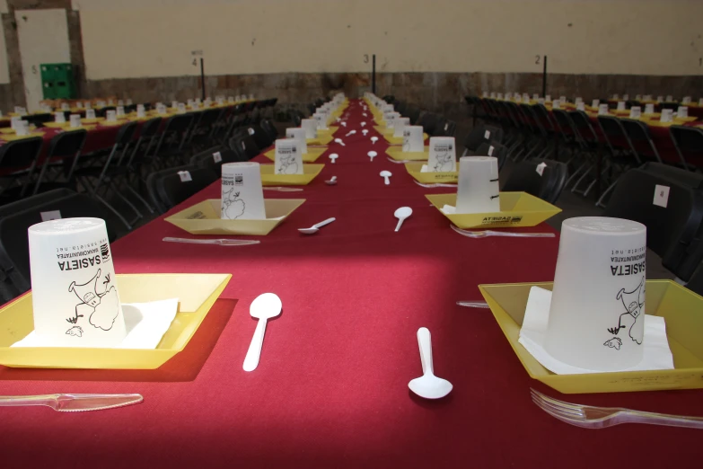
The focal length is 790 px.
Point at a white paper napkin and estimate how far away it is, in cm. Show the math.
Position in the image: (136, 325)
Edges: (12, 345), (175, 316)
Apparent span = √((175 − 12)² + (345 − 316)²) = 166 px
Actual span ≈ 16.2 cm
Distance from the camera = focal length × actual span / apparent span = 790 × 16.2 / 166 = 77.1 cm
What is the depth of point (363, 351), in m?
0.74
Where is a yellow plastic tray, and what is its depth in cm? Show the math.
Position in the image: (218, 225)
Edges: (166, 220), (304, 200)
Apparent span = √((304 − 166)² + (220 − 200)²) = 139 px
Actual span ≈ 19.6 cm
Distance from the camera = focal length × actual span / apparent span = 790 × 19.6 / 139 = 111.4 cm
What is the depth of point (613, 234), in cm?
65.3
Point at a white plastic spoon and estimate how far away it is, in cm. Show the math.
Position in the image: (263, 315)
Edges: (248, 370), (269, 293)
Apparent span = √((269 − 248)² + (370 − 293)²) = 80 px
Actual span ≈ 8.2 cm
Distance from the camera = focal length × actual span / apparent span = 790 × 8.2 / 80 = 81.0 cm
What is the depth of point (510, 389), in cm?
68.1
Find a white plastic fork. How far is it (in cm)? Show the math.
Position in the image: (500, 234)
Edges: (452, 228), (556, 235)
Apparent span = √((556 − 452)² + (235 − 228)²) = 104 px
Actual span ≈ 14.2 cm
Distance from the camera = focal length × actual span / apparent span = 790 × 14.2 / 104 = 107.9 cm
